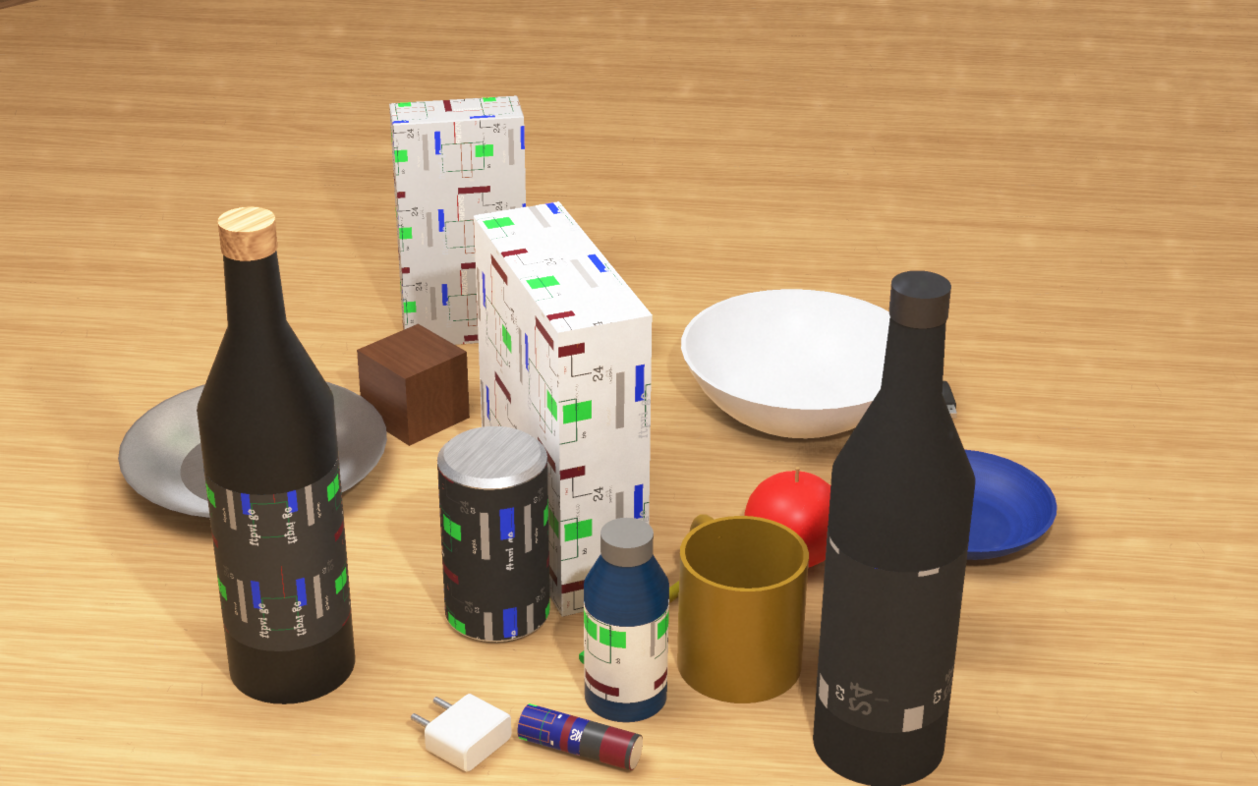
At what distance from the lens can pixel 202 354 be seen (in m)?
1.534

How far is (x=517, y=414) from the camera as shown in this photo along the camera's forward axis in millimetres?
1265

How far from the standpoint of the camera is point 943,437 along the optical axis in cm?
102.8

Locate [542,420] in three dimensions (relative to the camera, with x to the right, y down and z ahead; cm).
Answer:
(-5.3, 1.6, 121.4)

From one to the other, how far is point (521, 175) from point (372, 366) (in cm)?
18.6

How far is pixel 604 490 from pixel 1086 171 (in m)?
0.794

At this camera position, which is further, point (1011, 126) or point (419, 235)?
point (1011, 126)

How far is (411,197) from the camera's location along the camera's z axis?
147.7cm

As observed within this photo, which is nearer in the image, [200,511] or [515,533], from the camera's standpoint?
[515,533]

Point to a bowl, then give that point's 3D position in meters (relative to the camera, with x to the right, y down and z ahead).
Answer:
[789, 360], at (0.122, -0.025, 1.511)

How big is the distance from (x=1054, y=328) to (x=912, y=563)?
0.582 metres

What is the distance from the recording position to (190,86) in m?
1.984

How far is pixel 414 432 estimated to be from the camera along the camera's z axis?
56.01 inches

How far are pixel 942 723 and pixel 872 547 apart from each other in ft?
0.456

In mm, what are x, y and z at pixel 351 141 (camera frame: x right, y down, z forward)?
(-261, -236, 1874)

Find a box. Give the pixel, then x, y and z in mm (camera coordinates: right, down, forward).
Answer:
(566,376), at (-36, -9, 1166)

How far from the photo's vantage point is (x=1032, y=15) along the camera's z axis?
217.1cm

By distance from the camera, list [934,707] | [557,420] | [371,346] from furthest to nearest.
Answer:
[371,346] → [557,420] → [934,707]

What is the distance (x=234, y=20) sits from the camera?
7.030 ft
